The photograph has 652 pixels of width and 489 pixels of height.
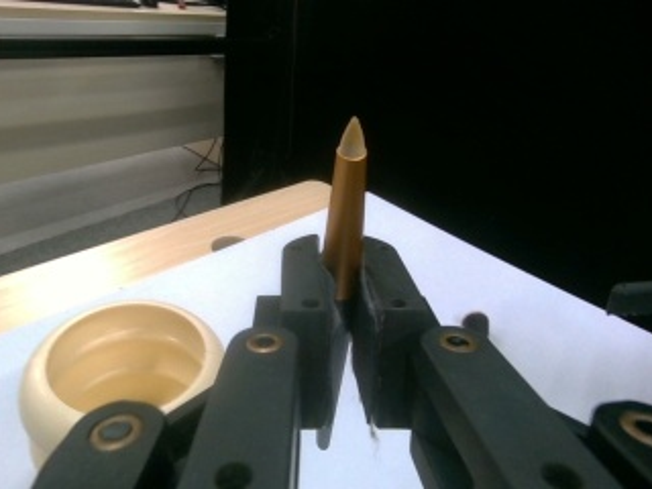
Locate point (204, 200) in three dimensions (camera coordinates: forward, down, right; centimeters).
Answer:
(196.5, -19.8, -55.0)

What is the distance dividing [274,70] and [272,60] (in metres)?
0.03

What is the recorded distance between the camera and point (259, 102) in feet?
4.68

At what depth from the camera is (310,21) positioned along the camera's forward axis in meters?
1.33

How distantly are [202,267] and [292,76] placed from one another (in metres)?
1.15

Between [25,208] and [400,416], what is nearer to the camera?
[400,416]

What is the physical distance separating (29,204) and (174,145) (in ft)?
1.88

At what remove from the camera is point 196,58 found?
165.0 cm

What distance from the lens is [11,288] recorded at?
39.6 cm

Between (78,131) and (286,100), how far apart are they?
69.6 cm

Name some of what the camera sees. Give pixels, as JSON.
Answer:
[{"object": "thin gold-brown stick", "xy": [347, 208]}]

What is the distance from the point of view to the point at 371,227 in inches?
23.18

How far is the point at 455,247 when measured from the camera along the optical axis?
0.59 metres

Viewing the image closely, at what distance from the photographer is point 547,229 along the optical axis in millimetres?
1028

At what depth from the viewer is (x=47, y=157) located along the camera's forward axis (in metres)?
1.35

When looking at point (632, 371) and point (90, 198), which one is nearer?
point (632, 371)

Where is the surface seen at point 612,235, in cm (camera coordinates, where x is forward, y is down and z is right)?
(94.8, -1.9, 58.6)

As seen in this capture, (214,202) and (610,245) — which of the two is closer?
(610,245)
